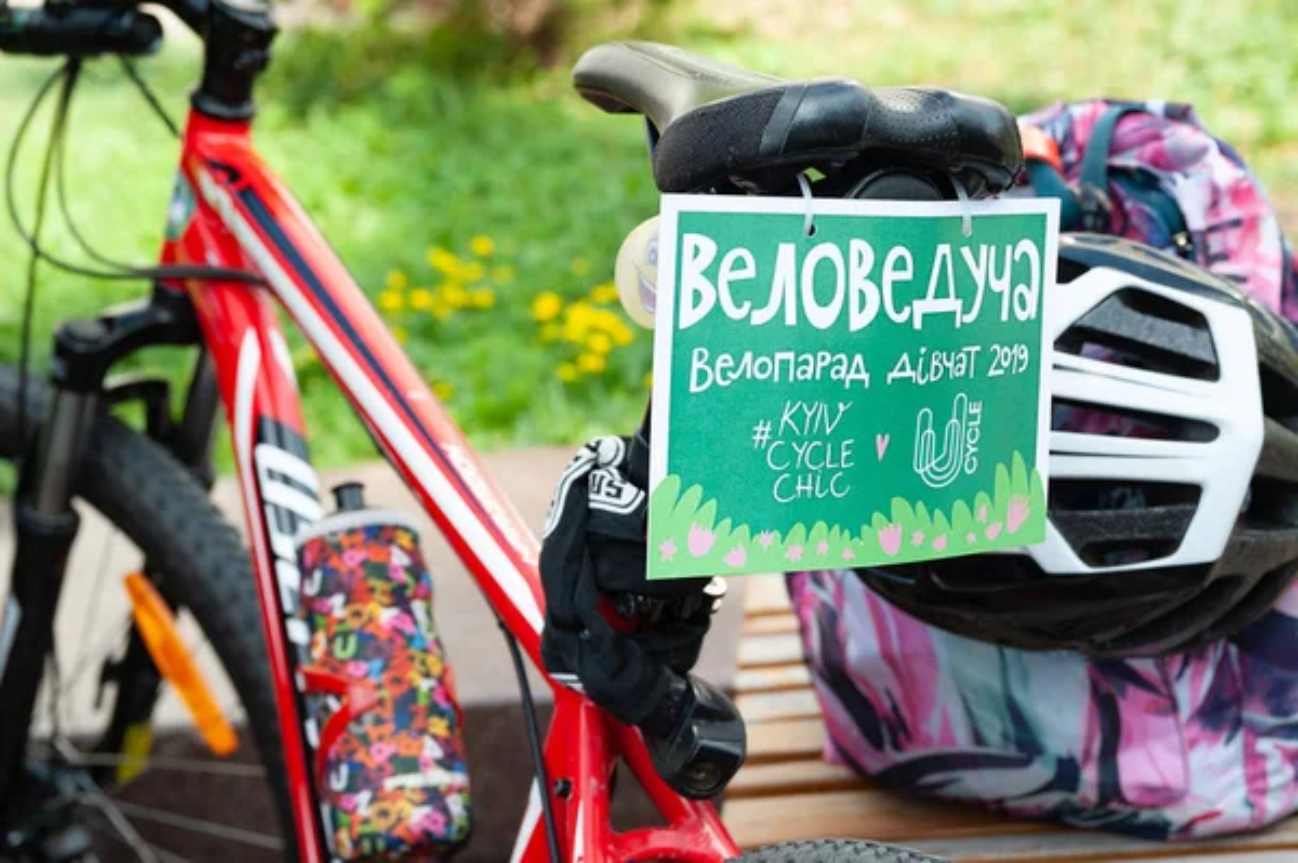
farther from camera (the helmet vent at (1128, 422) vs the black bicycle saddle):
the helmet vent
farther from camera (the spot at pixel (37, 485) vs the spot at pixel (909, 338)):
the spot at pixel (37, 485)
farther from camera (the spot at pixel (1173, 161) vs the spot at pixel (883, 221)):
the spot at pixel (1173, 161)
